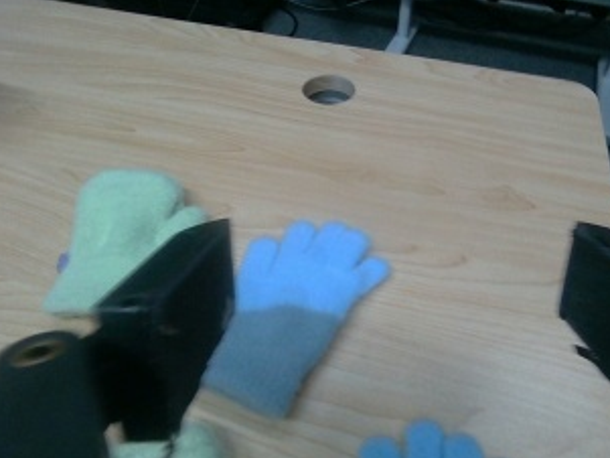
farther object (the point at (329, 319) | the point at (25, 37)): The point at (25, 37).
range to the point at (219, 120): 39.1 cm.
closest between the point at (274, 199) and the point at (130, 45): The point at (274, 199).
